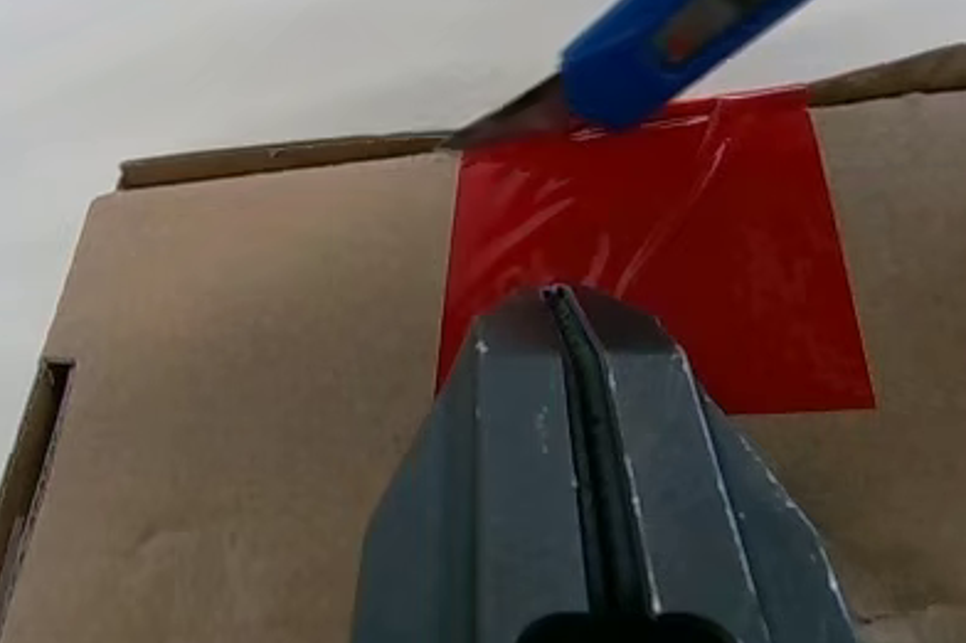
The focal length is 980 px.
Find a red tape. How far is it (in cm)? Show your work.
Position in the image: (659, 247)
Endpoints: (449, 267), (840, 248)
Size in pixels = sqrt((840 - 449)^2 + (267 - 248)^2) = 391 px
Actual size: about 4.3 cm
Depth = focal length * actual size / size in pixels = 980 * 4.3 / 391 = 10.8 cm
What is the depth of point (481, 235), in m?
0.114
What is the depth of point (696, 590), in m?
0.057
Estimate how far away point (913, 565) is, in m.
0.085
